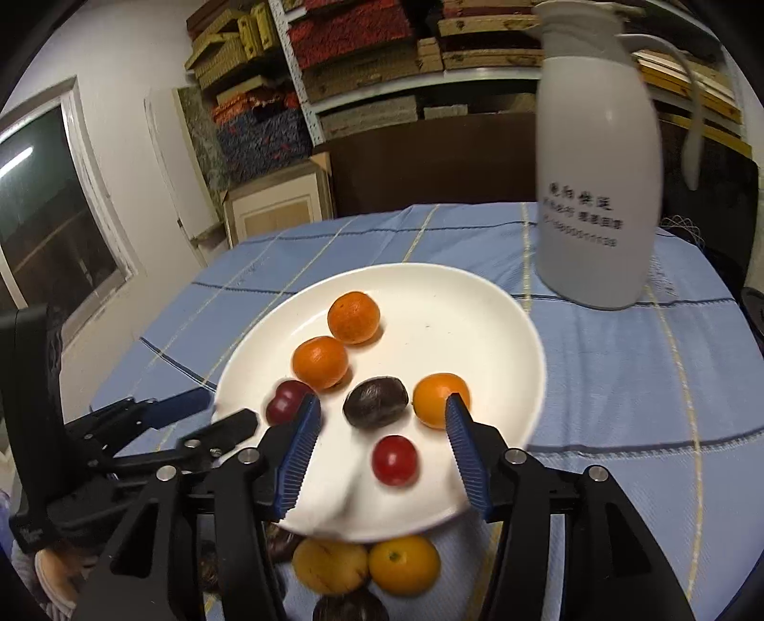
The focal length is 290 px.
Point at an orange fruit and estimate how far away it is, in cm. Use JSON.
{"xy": [354, 313], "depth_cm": 24.4}
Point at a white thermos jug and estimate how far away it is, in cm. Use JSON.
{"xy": [598, 139], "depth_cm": 14.9}
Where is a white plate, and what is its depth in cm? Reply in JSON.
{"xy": [447, 320], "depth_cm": 26.0}
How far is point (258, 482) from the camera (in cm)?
6.6
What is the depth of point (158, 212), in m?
0.986
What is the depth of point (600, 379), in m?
0.181
